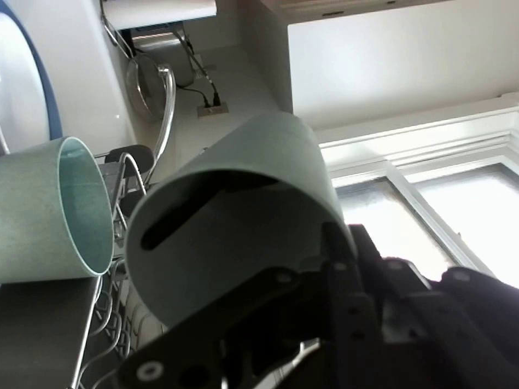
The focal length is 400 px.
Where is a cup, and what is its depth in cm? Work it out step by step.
Location: (17, 226)
Edge pixels: (8, 155), (17, 282)
Span in the image = √((17 − 8)² + (282 − 155)²) = 127 px
True span ≈ 7.3 cm
Distance = focal length × true span ÷ span in the image = 400 × 7.3 ÷ 127 = 23.0 cm
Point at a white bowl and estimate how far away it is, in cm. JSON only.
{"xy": [12, 125], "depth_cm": 34.7}
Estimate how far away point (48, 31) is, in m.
0.876
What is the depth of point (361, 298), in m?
0.101
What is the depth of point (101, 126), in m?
1.005
